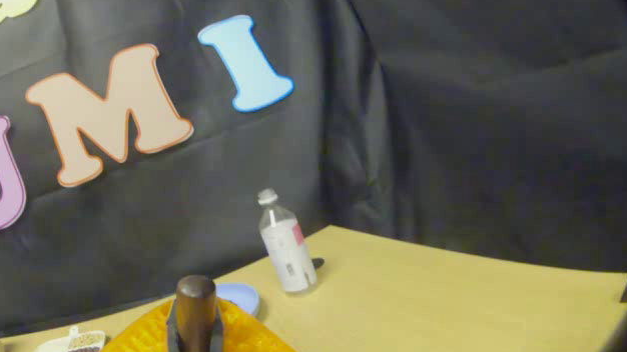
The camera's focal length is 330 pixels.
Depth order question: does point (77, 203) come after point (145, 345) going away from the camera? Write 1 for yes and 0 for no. 1
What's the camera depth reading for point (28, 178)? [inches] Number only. 22.3
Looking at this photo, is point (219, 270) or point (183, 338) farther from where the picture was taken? point (219, 270)
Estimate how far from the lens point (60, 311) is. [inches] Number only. 22.9
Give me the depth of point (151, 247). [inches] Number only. 27.2
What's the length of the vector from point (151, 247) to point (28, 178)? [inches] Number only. 14.7
